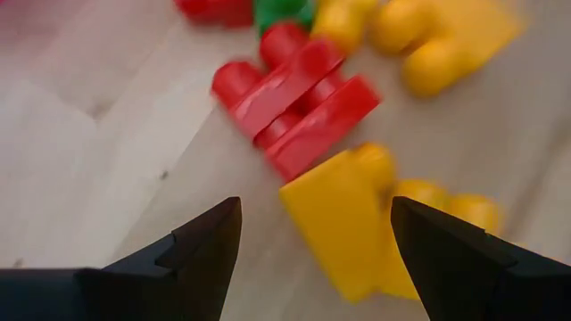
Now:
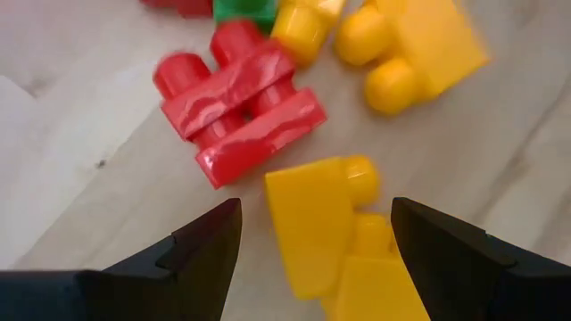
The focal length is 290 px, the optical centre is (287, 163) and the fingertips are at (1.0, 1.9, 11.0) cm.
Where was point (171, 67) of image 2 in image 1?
[226, 76]
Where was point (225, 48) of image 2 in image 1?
[273, 51]
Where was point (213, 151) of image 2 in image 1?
[277, 148]
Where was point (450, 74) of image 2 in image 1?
[488, 44]
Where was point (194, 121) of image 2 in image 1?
[255, 123]
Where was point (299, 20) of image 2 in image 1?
[339, 12]
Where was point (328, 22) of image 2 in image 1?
[365, 12]
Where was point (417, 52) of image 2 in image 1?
[455, 26]
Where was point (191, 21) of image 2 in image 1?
[234, 33]
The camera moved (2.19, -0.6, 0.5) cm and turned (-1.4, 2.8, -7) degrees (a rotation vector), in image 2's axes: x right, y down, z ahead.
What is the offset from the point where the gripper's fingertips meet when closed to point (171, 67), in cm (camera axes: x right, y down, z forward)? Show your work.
In image 1: (226, 76)
Lens distortion: small
Without the rotation = (226, 76) rotated by (1.4, -2.8, 7) degrees = (222, 59)
Parallax in x = 222 - 171 = 51 px
Pixels from centre = 222 - 287 = -65 px
Depth = (focal length × move right - pixels from centre × move ahead) / parallax = (290 × 2.19 - (-65) × 0.5) / 51 = (635.1 - (-32.5)) / 51 = 667.6 / 51 = 13.1 cm
Right of the camera = (x - centre x) × depth / focal length = (171 - 287) × 13.1 / 290 = -5.2 cm
Down from the camera = (y - centre y) × depth / focal length = (67 - 163) × 13.1 / 290 = -4.3 cm
From the fingertips = (right, down, depth) - fingertips = (-5.2, -4.3, 13.1) - (1.0, 1.9, 11.0) = (-6.2, -6.2, 2.1) cm
Between the fingers? no
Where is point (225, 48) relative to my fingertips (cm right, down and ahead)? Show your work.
In image 1: (273, 51)
Lens distortion: small
Without the rotation = (273, 51) rotated by (1.4, -2.8, 7) degrees = (273, 41)
Parallax in x = 273 - 225 = 48 px
Pixels from centre = 273 - 287 = -14 px
Depth = (focal length × move right - pixels from centre × move ahead) / parallax = (290 × 2.19 - (-14) × 0.5) / 48 = (635.1 - (-7)) / 48 = 642.1 / 48 = 13.4 cm
Right of the camera = (x - centre x) × depth / focal length = (225 - 287) × 13.4 / 290 = -2.9 cm
Down from the camera = (y - centre y) × depth / focal length = (48 - 163) × 13.4 / 290 = -5.3 cm
From the fingertips = (right, down, depth) - fingertips = (-2.9, -5.3, 13.4) - (1.0, 1.9, 11.0) = (-3.9, -7.2, 2.4) cm
Between the fingers? no
